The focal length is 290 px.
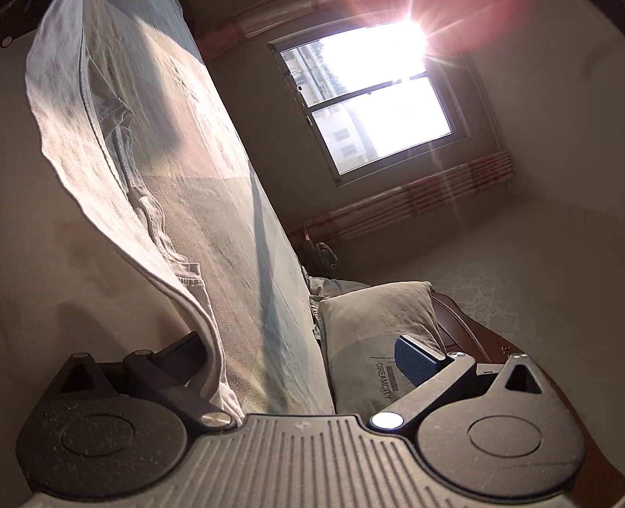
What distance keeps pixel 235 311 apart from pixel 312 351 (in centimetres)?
39.1

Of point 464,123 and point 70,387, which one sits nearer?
point 70,387

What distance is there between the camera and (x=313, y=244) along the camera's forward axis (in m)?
1.722

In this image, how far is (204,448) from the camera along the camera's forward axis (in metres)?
0.047

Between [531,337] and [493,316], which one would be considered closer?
[531,337]

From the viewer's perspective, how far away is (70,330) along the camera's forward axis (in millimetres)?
97

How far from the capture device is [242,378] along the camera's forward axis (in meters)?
0.270

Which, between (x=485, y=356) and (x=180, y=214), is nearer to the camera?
(x=180, y=214)

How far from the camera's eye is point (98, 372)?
0.217 ft

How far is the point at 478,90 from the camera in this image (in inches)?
79.54

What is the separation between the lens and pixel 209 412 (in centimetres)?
6.1

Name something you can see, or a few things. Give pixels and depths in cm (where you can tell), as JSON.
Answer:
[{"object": "bright window", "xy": [374, 102]}, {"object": "dark wooden headboard", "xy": [468, 320], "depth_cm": 113.0}, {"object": "cream pillow", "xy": [374, 324], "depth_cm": 76.6}, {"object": "T-shirt", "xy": [70, 117]}]

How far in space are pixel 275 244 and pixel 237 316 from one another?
58.2 centimetres

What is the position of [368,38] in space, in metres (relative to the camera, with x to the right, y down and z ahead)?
(0.610, -2.091, 1.984)

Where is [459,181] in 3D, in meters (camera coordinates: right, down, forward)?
(1.351, -0.748, 2.163)

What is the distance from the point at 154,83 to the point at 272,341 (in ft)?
1.415

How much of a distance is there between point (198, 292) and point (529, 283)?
5.405ft

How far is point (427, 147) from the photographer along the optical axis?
88.91 inches
